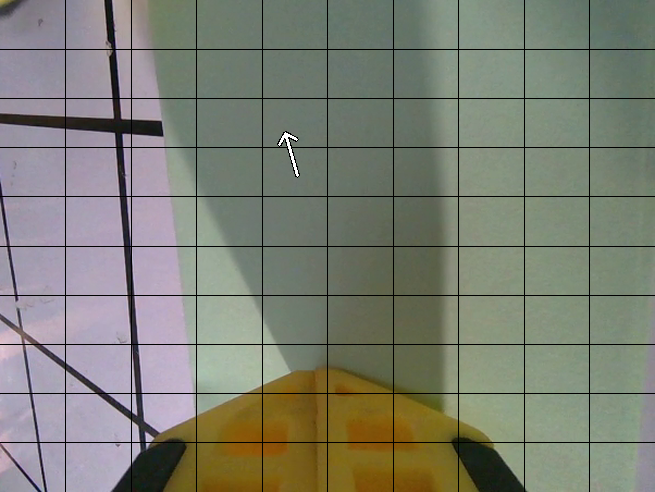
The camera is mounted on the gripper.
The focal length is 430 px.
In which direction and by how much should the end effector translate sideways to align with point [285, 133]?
left 0.6 cm
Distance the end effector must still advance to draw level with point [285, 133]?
about 1.9 cm
